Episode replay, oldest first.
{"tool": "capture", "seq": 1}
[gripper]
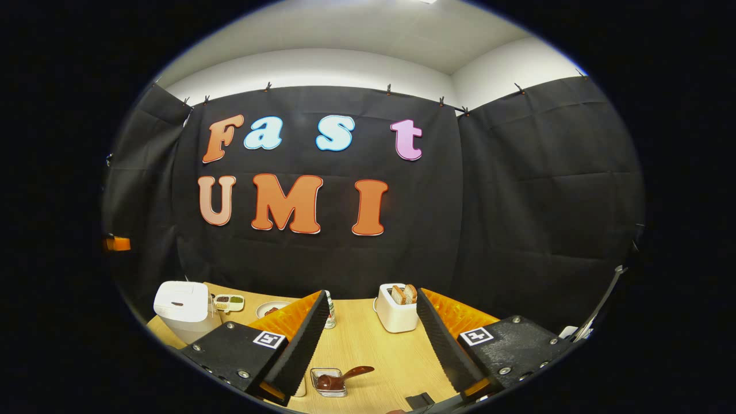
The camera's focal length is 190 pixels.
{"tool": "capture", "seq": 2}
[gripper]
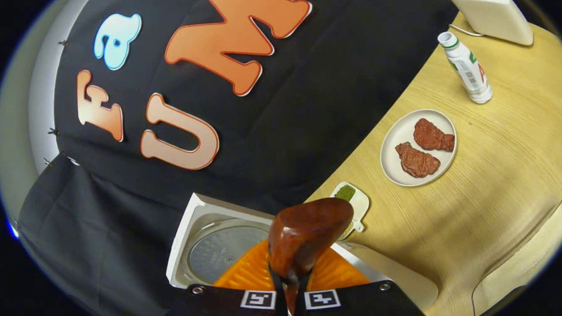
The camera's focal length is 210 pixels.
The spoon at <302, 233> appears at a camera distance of 75 millimeters.
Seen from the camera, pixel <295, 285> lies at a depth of 80 millimeters.
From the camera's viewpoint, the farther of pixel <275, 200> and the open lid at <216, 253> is pixel <275, 200>.
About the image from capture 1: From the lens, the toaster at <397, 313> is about 517 millimeters away.
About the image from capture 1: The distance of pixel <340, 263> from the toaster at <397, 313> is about 469 millimeters.
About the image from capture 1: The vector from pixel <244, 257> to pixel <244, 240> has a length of 111 millimeters.
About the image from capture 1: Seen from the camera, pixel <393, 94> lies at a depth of 951 millimeters.
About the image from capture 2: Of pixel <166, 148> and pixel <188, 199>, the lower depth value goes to pixel <166, 148>.
